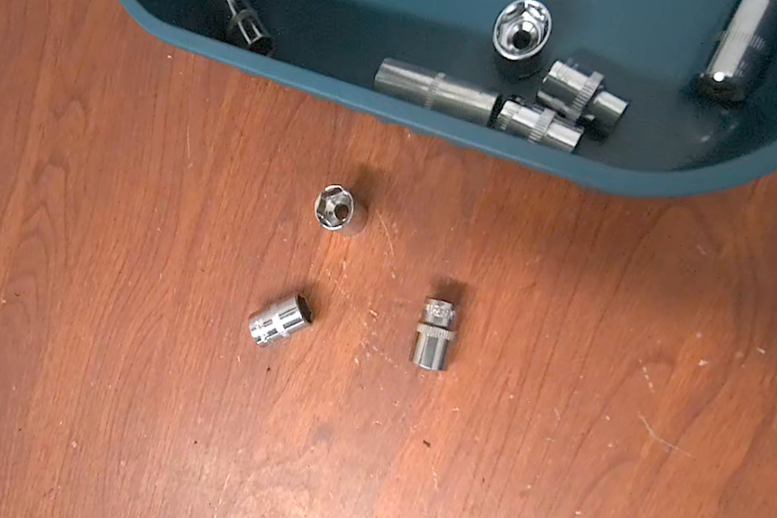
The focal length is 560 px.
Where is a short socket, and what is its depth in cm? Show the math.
Pixel: (274, 323)
Endpoints: (251, 335), (309, 306)
Size in the image = √((309 − 251)² + (335 − 306)²) = 65 px
True size ≈ 2.8 cm
Distance from the camera = focal length × true size ÷ size in the image = 560 × 2.8 ÷ 65 = 24.1 cm
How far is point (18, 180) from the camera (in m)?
0.31
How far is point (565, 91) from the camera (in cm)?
19.7
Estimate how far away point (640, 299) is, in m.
0.20
